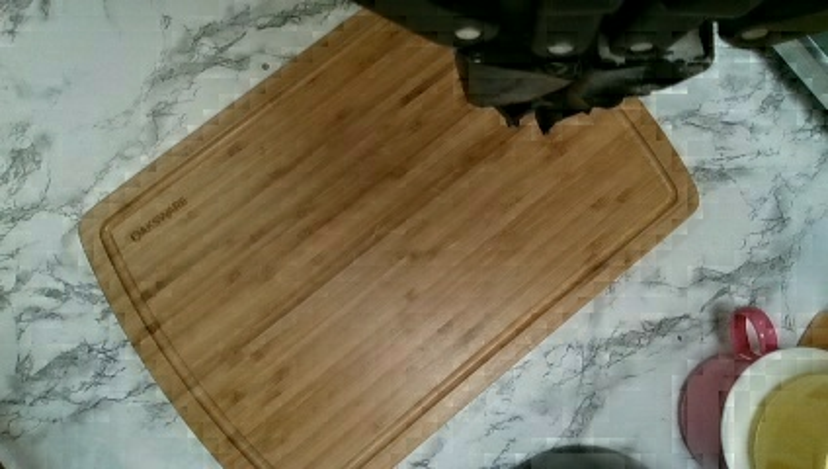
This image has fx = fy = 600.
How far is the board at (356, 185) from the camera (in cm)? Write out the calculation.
True size ~ 29.4 cm
Opposite edges: (273, 74), (499, 376)
Apparent size = sqrt((499 - 273)**2 + (376 - 74)**2) = 377 px
Depth = focal length * true size / apparent size = 600 * 29.4 / 377 = 46.8 cm
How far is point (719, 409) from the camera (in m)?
0.410
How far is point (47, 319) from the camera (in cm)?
46.3
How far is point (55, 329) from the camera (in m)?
0.461
